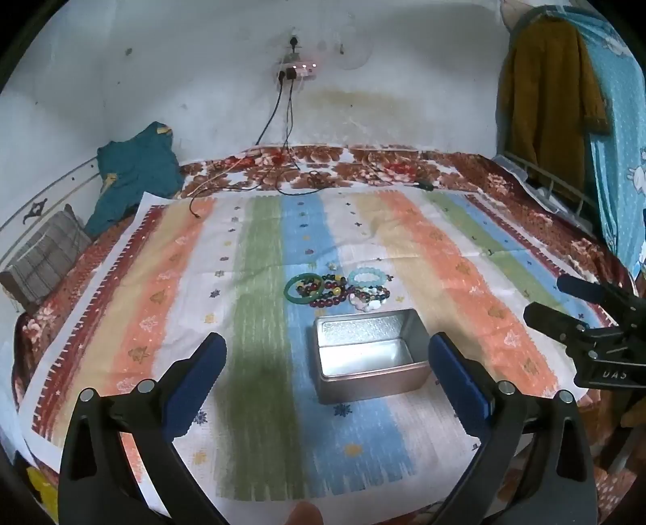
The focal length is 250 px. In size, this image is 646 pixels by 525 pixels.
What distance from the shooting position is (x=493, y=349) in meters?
0.335

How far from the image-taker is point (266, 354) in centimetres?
33.2

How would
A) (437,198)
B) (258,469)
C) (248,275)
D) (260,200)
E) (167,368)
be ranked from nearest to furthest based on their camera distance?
1. (258,469)
2. (167,368)
3. (248,275)
4. (260,200)
5. (437,198)

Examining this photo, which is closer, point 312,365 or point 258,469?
point 258,469

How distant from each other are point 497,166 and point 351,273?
1.168 meters

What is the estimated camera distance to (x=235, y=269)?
1.594 feet

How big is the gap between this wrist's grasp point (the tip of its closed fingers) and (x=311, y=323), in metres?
0.267

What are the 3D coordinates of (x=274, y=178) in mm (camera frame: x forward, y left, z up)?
(890, 200, 334)

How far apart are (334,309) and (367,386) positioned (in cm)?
17.4

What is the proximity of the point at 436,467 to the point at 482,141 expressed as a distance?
1.511 meters

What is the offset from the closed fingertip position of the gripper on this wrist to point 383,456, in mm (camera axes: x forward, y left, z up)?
(83, -63, -177)

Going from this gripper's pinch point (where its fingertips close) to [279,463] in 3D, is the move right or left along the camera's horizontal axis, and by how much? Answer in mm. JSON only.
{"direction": "left", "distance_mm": 53}

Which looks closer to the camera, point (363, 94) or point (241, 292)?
point (241, 292)

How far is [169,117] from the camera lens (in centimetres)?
82.6

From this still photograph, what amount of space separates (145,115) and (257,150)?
2.067 feet

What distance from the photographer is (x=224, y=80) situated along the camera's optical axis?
78.6 centimetres

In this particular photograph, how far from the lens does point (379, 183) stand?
2.965 feet

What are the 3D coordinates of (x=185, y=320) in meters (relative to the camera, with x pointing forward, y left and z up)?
(0.370, 0.242, -0.092)

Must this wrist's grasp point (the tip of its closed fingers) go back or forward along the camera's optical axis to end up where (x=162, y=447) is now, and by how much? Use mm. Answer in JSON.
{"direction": "back", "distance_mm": 87}

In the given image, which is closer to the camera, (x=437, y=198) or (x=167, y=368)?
(x=167, y=368)

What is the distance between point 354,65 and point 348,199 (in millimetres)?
680

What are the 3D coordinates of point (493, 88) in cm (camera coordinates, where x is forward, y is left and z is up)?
(88.3, -93.2, 100.1)

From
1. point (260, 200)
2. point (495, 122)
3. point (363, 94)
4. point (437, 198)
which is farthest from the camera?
point (495, 122)

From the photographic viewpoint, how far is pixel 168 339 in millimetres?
334

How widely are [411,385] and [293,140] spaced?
106.7 centimetres

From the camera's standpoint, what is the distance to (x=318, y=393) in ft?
0.924

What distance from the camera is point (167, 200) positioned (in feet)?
2.432
